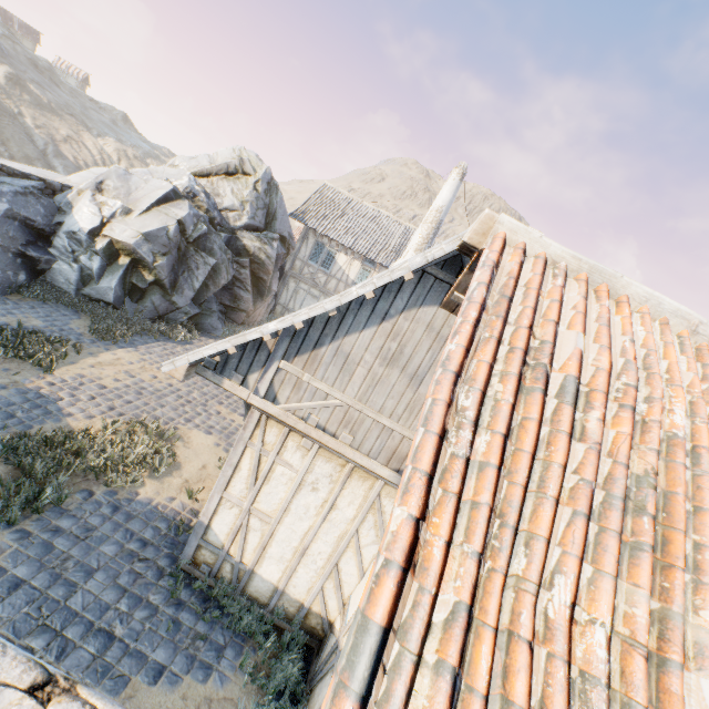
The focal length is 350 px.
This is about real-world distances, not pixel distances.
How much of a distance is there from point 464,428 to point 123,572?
5.46m

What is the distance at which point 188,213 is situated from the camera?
13.3 metres

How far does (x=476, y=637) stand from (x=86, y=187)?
16.3 meters

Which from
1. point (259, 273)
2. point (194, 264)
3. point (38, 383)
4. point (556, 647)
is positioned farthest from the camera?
point (259, 273)

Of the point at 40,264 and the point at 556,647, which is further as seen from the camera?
the point at 40,264

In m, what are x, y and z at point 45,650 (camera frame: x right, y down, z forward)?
(-3.34, 3.20, 3.83)

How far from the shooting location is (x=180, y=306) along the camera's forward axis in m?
13.1

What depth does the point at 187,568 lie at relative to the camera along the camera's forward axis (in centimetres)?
530

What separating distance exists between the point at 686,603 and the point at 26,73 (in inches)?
3070

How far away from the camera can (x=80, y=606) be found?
4.32 meters

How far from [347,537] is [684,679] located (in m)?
3.72

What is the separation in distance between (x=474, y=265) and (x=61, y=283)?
43.2 feet

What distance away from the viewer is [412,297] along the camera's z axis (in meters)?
4.02

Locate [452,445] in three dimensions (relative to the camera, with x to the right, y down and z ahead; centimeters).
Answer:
(54, 50, 195)

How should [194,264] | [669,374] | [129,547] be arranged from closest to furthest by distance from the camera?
[669,374]
[129,547]
[194,264]

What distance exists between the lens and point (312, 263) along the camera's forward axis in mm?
20906

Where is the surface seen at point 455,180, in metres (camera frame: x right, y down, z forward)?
(5.20, -8.96, 18.20)

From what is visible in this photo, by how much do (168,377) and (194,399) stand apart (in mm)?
1139

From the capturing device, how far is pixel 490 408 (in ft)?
7.00

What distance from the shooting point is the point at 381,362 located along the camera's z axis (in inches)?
165

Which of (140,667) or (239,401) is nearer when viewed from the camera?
(140,667)

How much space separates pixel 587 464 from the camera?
2031mm

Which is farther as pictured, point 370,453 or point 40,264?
point 40,264
